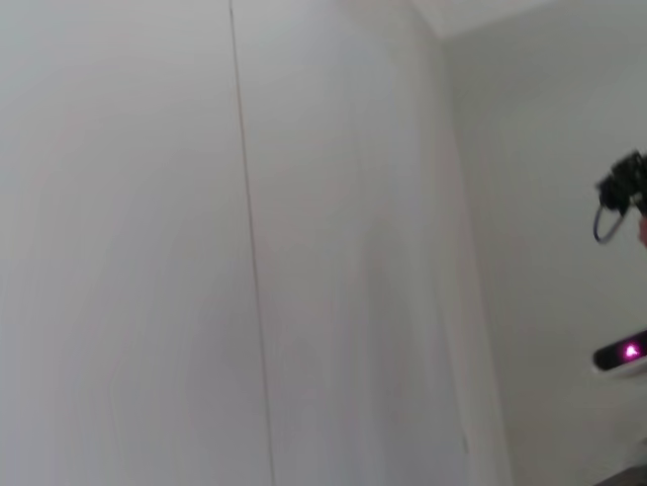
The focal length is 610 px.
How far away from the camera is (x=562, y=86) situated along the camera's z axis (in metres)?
1.71

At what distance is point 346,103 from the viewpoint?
1100 mm

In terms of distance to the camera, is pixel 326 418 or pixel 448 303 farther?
pixel 448 303

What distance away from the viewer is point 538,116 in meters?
1.73

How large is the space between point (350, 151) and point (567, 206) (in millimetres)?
844

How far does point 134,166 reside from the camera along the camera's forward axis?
590 mm

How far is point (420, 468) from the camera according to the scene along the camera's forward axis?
1077 mm

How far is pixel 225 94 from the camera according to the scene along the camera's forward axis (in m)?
0.76

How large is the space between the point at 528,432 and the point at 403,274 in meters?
0.72

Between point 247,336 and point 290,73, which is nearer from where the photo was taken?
point 247,336

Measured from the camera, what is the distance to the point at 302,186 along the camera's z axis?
2.911 ft

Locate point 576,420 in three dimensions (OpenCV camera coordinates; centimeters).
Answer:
(65.4, 44.0, 156.6)

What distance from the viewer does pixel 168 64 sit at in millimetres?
667

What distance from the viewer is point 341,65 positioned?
3.648 feet

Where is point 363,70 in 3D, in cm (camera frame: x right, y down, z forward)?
(9.1, -34.4, 121.1)

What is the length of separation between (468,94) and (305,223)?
1.16 m

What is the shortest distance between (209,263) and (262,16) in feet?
1.34

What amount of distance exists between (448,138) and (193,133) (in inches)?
46.07

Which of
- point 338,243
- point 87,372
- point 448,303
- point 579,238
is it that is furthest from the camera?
point 579,238

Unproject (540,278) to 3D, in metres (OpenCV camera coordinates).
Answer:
(0.599, 0.089, 1.663)

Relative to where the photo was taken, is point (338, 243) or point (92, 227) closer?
point (92, 227)

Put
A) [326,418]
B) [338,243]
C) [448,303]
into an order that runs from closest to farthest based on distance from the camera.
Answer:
[326,418] → [338,243] → [448,303]

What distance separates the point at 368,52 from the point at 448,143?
0.53m
